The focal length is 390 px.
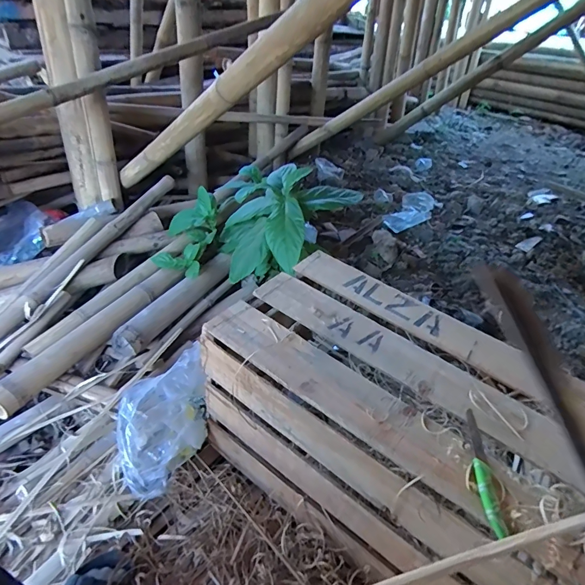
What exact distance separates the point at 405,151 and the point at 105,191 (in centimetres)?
191.1

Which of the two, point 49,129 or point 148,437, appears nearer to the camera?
point 148,437

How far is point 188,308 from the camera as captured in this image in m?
1.103

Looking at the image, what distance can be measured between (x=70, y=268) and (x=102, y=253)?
118 millimetres

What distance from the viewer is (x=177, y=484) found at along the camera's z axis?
2.545 ft

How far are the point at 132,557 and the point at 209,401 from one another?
0.279 m

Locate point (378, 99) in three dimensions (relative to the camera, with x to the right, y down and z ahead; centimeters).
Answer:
(33.8, -75.9, 153.2)

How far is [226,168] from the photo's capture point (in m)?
1.916

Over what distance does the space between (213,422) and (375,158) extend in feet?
6.436

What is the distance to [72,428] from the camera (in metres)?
0.886

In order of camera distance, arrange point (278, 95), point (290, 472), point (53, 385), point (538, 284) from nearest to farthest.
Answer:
point (290, 472)
point (53, 385)
point (538, 284)
point (278, 95)

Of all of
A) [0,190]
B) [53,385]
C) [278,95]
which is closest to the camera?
[53,385]

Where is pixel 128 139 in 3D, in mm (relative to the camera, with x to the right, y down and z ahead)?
(-629, -584, 1493)

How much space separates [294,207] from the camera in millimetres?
1091

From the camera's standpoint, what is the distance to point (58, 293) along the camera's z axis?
3.359 feet

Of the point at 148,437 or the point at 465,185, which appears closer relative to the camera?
the point at 148,437

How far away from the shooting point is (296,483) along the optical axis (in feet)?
2.253

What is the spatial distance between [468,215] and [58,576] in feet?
6.446

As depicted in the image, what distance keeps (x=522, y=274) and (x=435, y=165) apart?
43.71 inches

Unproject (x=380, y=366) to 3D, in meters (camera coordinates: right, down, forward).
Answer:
(0.141, 0.119, 0.624)

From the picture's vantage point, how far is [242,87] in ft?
2.712

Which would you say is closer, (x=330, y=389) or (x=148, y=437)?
(x=330, y=389)

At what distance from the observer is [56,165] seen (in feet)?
4.675
